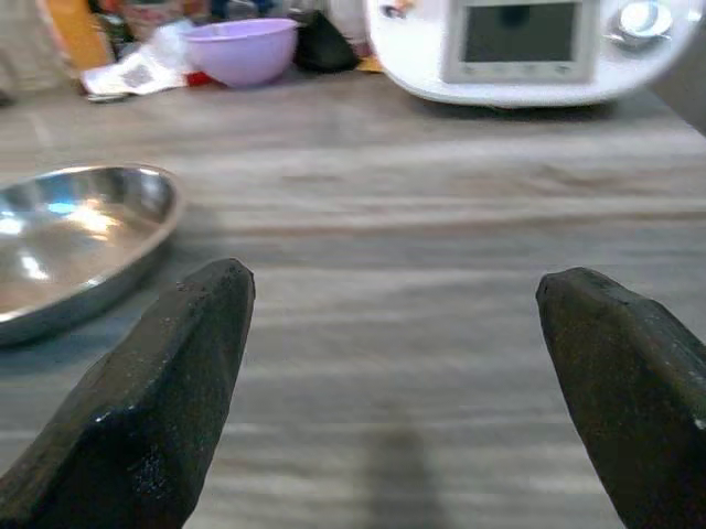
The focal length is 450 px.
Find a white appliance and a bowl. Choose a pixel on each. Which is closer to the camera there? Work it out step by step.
White appliance: pixel (509, 54), depth ≈ 37.7 cm
Bowl: pixel (84, 230), depth ≈ 26.7 cm
Comparison: 26.7 < 37.7
Closer to the camera: bowl
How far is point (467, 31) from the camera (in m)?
0.389
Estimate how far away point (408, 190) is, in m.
0.299
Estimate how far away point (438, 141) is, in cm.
36.4
